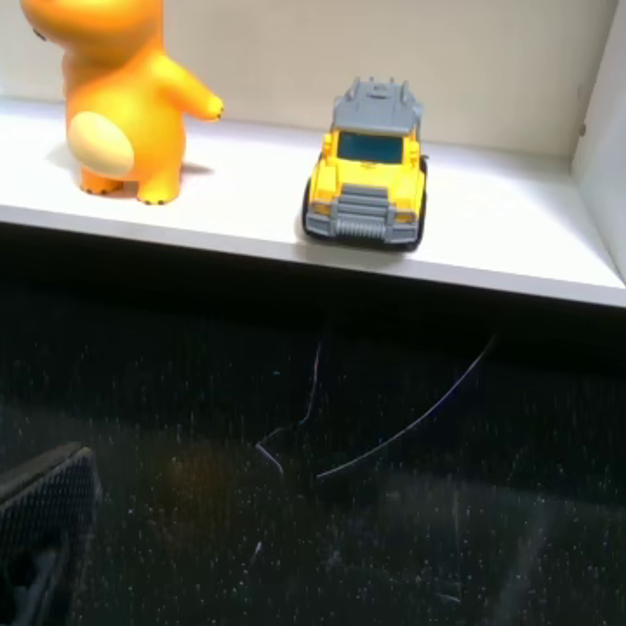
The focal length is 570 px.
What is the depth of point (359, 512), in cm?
27.6
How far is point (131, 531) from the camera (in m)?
0.260
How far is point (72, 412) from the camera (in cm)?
31.9
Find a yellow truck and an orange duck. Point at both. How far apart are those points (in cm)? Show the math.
Yellow truck: at (369, 166), depth ≈ 27.6 cm
Orange duck: at (117, 96), depth ≈ 29.8 cm
Difference in the image plane ≈ 13.9 cm
Depth difference = 29.8 - 27.6 = 2.2 cm
Straight-line distance = sqrt(difference in the image plane^2 + depth difference^2) = sqrt(13.9^2 + 2.2^2) = 14.1 cm
